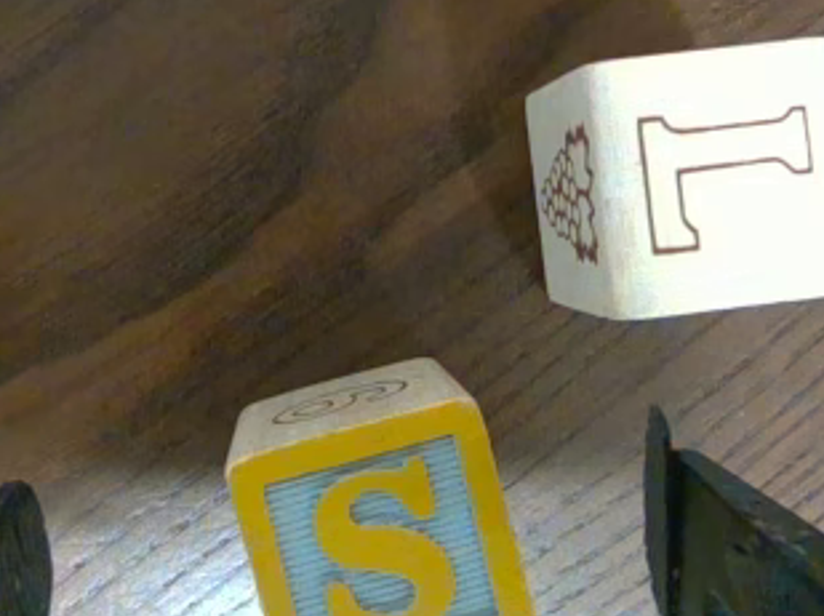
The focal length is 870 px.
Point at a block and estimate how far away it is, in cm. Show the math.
Location: (358, 462)
Opposite edges: (252, 561), (502, 494)
Size in pixels = √((502 − 252)² + (561 − 494)²) = 259 px
Actual size ≈ 2.9 cm
Depth = focal length × actual size / size in pixels = 870 × 2.9 / 259 = 9.7 cm
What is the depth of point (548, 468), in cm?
13.0
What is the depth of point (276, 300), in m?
0.13
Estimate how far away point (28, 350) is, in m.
0.13
